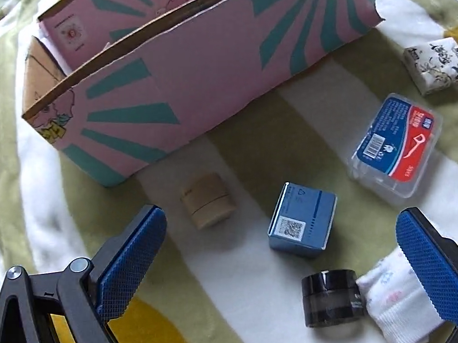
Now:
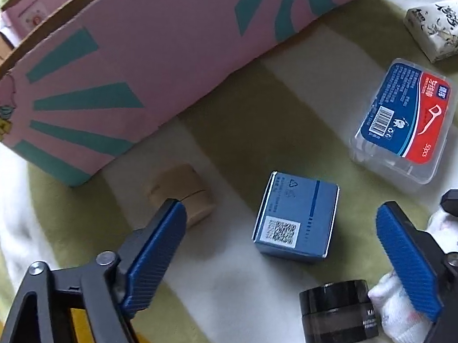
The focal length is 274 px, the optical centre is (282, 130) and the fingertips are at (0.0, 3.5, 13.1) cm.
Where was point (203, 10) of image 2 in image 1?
[235, 49]
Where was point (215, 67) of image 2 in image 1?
[240, 94]
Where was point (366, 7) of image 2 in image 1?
[369, 44]
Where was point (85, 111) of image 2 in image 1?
[131, 125]
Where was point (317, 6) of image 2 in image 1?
[327, 44]
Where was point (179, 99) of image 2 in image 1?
[208, 118]
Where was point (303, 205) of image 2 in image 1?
[308, 209]
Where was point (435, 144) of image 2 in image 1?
[416, 166]
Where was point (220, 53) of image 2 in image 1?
[245, 83]
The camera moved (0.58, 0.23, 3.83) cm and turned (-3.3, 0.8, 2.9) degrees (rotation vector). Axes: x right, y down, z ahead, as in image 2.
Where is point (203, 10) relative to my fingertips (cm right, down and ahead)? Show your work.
Match in image 1: (235, 49)
Lens distortion: too large to triangulate
Estimated depth: about 13.6 cm
Right of the camera: about -4.3 cm
Down from the camera: about -6.6 cm
Offset = (right, down, depth) - fingertips = (-4.3, -6.6, 13.6) - (0.0, 3.5, 13.1) = (-4.3, -10.1, 0.5) cm
Would closing now pinch that exact spot? no
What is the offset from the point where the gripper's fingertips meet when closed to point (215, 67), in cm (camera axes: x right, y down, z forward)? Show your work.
Match in image 1: (240, 94)
Lens distortion: too large to triangulate
Estimated depth: about 17.0 cm
Right of the camera: about -4.3 cm
Down from the camera: about -4.1 cm
Offset = (right, down, depth) - fingertips = (-4.3, -4.1, 17.0) - (0.0, 3.5, 13.1) = (-4.3, -7.6, 3.9) cm
Would closing now pinch that exact spot? no
